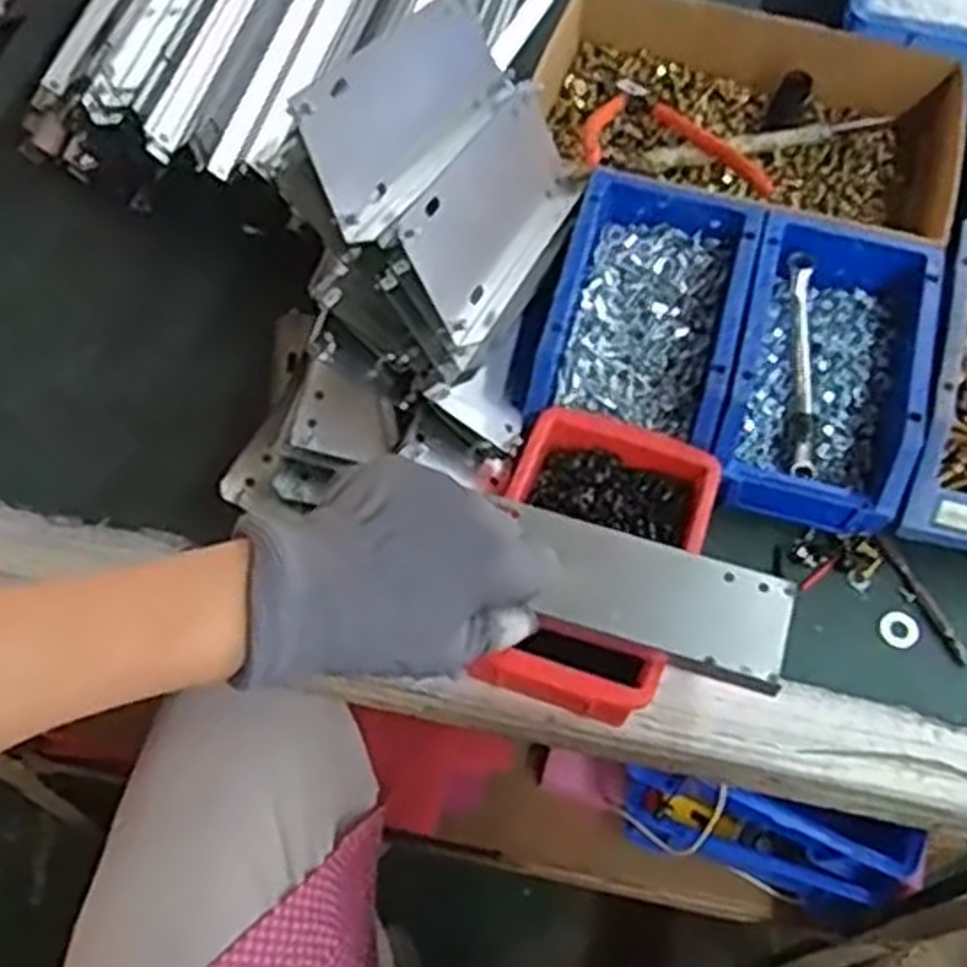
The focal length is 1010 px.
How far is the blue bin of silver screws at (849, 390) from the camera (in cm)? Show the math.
Opposite edges: (866, 230), (801, 524)
Real size ≈ 16.7 cm
Apparent size = √((866 − 801)² + (524 − 230)²) = 301 px
Depth = focal length × real size / apparent size = 1010 × 16.7 / 301 = 56.0 cm
